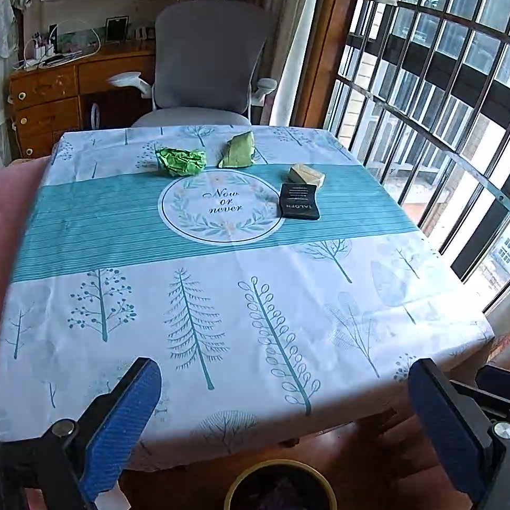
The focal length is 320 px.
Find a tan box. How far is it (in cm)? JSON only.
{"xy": [307, 175], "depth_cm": 55.3}
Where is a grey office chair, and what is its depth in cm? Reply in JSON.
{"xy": [203, 61], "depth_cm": 107.0}
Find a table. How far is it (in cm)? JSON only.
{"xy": [230, 297], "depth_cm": 37.1}
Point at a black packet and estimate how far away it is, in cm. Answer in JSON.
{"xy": [299, 201], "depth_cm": 51.2}
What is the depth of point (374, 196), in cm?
59.6
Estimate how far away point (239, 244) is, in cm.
43.4
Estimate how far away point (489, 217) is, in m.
0.712
